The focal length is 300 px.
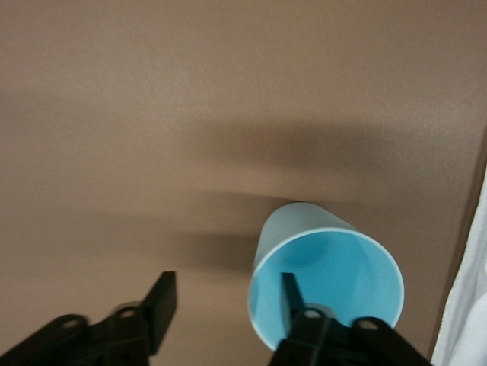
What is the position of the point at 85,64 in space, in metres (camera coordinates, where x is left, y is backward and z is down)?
(0.109, -0.199, -0.083)

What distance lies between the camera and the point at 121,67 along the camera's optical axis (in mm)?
200

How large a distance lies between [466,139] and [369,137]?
6.9cm

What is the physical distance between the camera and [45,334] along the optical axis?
10.0cm

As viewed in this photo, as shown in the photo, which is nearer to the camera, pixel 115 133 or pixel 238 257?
pixel 115 133

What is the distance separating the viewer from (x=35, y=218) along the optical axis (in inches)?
8.74

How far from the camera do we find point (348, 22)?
19.4cm

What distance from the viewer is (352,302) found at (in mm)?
180

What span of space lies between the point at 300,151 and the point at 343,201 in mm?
49

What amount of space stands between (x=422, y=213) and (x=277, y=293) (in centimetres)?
12.7

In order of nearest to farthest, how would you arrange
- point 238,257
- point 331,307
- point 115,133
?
point 331,307 < point 115,133 < point 238,257

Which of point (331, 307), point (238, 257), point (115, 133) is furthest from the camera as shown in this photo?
point (238, 257)

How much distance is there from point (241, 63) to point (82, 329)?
0.569ft

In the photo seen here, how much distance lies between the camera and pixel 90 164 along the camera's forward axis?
8.41 inches

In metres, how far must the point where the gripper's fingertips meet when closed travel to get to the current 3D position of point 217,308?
0.083

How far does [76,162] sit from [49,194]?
3.3 cm

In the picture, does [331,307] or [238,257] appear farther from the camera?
[238,257]

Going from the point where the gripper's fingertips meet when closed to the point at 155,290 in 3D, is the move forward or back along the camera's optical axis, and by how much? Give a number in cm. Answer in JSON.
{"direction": "back", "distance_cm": 2.9}

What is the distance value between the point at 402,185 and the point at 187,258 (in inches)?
6.73

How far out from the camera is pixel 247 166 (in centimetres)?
21.4

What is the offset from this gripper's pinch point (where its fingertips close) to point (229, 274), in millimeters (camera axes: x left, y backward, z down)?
(3, -68, 7)

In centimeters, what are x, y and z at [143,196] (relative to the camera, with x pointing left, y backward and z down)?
(7.6, -21.9, 0.7)

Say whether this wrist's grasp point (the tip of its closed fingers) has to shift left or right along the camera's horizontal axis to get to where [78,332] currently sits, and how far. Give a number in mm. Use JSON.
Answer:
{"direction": "left", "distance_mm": 48}

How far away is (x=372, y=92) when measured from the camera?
8.00 inches

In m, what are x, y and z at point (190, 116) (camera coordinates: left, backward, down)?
(0.039, -0.207, -0.049)

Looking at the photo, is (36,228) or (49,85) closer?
(49,85)

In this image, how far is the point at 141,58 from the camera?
0.199m
